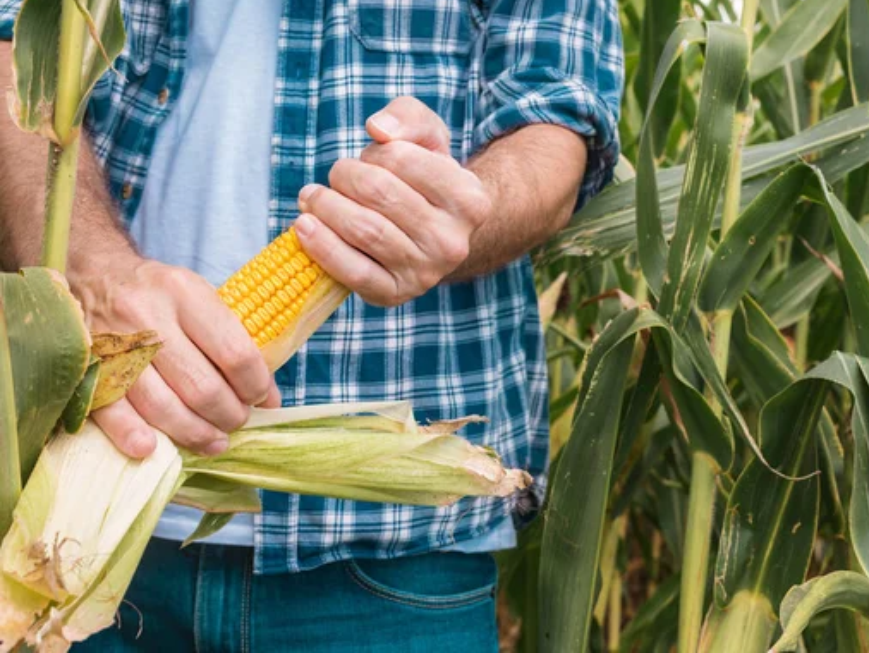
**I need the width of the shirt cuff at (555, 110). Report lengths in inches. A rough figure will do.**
5 inches

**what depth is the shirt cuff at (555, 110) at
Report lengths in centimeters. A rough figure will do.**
169 centimeters

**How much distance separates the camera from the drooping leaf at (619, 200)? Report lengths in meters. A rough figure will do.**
1.79 meters

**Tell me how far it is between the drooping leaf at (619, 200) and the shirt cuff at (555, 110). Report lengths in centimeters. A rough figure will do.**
14 centimeters

